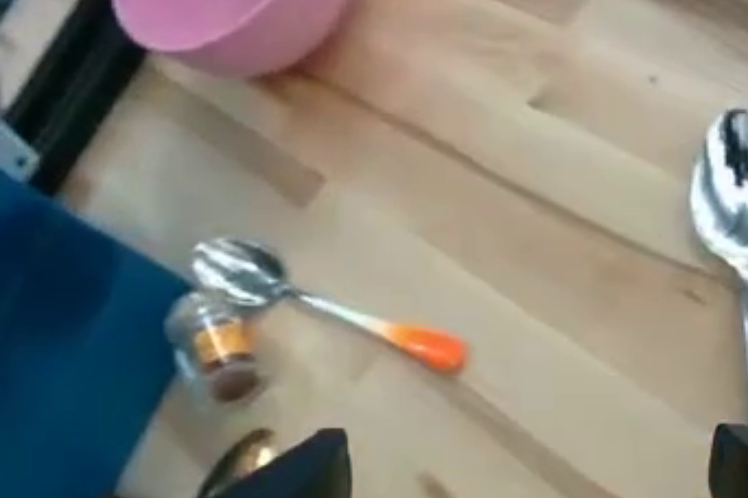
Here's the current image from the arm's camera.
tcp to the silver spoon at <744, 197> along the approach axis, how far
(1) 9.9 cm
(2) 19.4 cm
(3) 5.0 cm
2

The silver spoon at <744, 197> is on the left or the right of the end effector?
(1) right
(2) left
1

